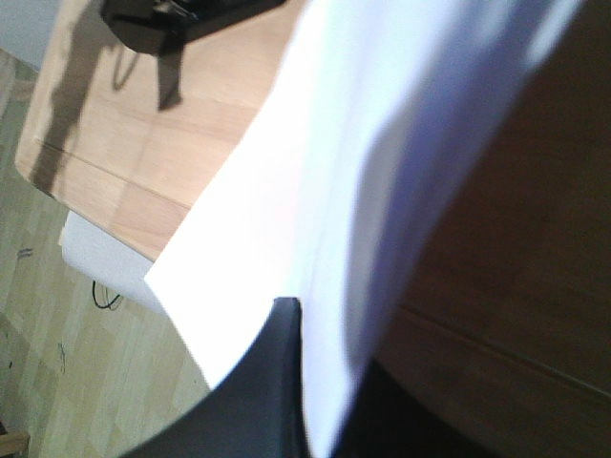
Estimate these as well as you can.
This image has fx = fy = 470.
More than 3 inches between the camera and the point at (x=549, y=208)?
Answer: yes
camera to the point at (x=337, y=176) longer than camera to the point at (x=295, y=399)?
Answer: yes
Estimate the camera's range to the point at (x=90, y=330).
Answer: 68.0 inches
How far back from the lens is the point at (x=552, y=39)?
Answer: 6.7 inches
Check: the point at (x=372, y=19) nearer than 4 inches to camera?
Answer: no
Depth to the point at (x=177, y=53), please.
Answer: 12.7 inches
